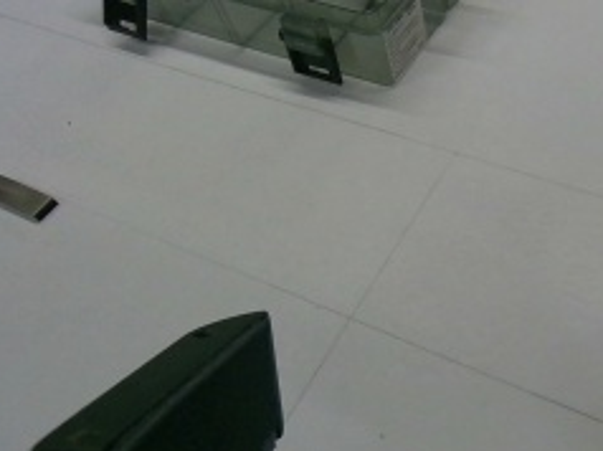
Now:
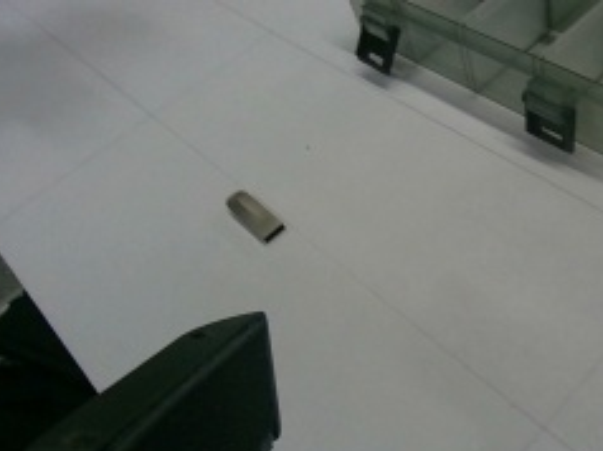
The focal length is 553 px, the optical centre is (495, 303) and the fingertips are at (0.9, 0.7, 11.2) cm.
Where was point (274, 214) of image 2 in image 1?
[42, 191]
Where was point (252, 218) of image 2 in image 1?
[16, 199]
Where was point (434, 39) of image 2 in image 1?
[190, 1]
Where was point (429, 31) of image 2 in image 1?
out of view
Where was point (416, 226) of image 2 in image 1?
[201, 175]
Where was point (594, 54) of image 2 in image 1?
out of view
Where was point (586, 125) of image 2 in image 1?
[348, 56]
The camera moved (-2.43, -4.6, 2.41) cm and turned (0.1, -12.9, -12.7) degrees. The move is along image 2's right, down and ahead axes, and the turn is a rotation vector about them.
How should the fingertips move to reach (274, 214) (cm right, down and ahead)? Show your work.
In image 1: (42, 191)
Lens distortion: small
Without the rotation = (42, 191) rotated by (-0.1, 12.9, 12.7) degrees = (249, 135)
Disparity in y = 135 - 214 = -79 px
Pixels from centre = 135 - 303 = -168 px
Depth = (focal length × move down - pixels from centre × move ahead) / disparity = (553 × (-4.6) - (-168) × 2.41) / (-79) = (-2543.8 - (-404.88)) / (-79) = -2138.92 / (-79) = 27.1 cm
Right of the camera = (x - centre x) × depth / focal length = (274 - 495) × 27.1 / 553 = -10.8 cm
Down from the camera = (y - centre y) × depth / focal length = (214 - 303) × 27.1 / 553 = -4.4 cm
From the fingertips = (right, down, depth) - fingertips = (-10.8, -4.4, 27.1) - (0.9, 0.7, 11.2) = (-11.7, -5.1, 15.9) cm
Between the fingers? no
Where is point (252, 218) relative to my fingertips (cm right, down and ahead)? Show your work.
In image 1: (16, 199)
Lens distortion: small
Without the rotation = (16, 199) rotated by (-0.1, 12.9, 12.7) degrees = (228, 139)
Disparity in y = 139 - 218 = -79 px
Pixels from centre = 139 - 303 = -164 px
Depth = (focal length × move down - pixels from centre × move ahead) / disparity = (553 × (-4.6) - (-164) × 2.41) / (-79) = (-2543.8 - (-395.24)) / (-79) = -2148.56 / (-79) = 27.2 cm
Right of the camera = (x - centre x) × depth / focal length = (252 - 495) × 27.2 / 553 = -12.0 cm
Down from the camera = (y - centre y) × depth / focal length = (218 - 303) × 27.2 / 553 = -4.2 cm
From the fingertips = (right, down, depth) - fingertips = (-12.0, -4.2, 27.2) - (0.9, 0.7, 11.2) = (-12.9, -4.9, 16.0) cm
Between the fingers? no
